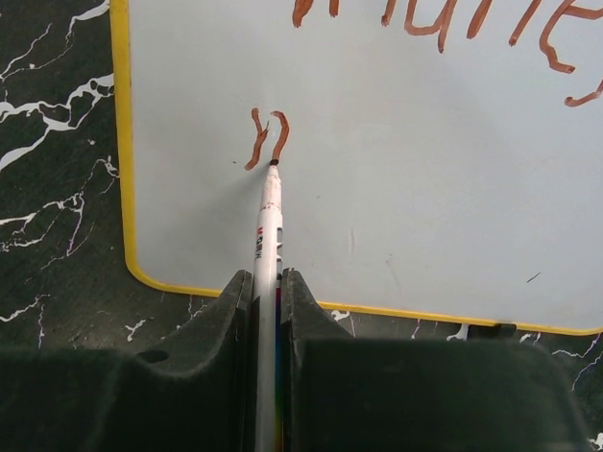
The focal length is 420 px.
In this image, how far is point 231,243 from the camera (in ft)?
0.745

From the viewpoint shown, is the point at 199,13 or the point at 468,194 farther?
the point at 468,194

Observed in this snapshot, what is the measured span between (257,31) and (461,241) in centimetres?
15.8

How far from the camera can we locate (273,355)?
0.373 ft

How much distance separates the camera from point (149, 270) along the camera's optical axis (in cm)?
23.8

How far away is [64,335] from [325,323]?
223 mm

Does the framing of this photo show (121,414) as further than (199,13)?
No

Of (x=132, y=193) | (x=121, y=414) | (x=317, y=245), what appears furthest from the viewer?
(x=317, y=245)

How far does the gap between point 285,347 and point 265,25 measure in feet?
0.366

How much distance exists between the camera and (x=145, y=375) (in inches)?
1.58

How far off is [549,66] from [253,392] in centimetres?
16.3

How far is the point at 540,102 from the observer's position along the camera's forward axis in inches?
6.93

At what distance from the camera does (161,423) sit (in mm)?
47

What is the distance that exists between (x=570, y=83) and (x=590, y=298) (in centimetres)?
17.9

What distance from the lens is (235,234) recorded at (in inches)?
8.76

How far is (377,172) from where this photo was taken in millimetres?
198

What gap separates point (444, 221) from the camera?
8.83 inches

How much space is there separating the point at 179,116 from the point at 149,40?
0.104ft

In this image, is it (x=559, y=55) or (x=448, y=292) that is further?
(x=448, y=292)

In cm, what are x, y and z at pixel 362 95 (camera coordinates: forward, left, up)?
(16.9, -2.5, 5.3)

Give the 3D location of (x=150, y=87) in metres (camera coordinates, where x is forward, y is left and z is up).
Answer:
(0.161, 0.059, 0.054)

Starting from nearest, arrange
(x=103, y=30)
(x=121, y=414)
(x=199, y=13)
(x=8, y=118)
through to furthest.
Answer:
1. (x=121, y=414)
2. (x=199, y=13)
3. (x=8, y=118)
4. (x=103, y=30)

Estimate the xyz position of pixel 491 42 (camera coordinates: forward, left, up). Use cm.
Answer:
(15.7, -7.1, 6.8)
